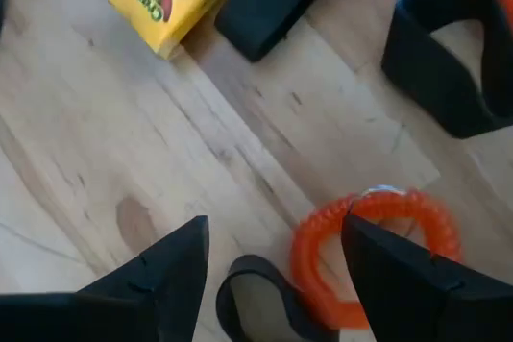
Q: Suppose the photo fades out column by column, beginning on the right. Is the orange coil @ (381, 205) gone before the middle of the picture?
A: yes
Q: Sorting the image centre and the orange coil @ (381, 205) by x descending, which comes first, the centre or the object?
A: the object
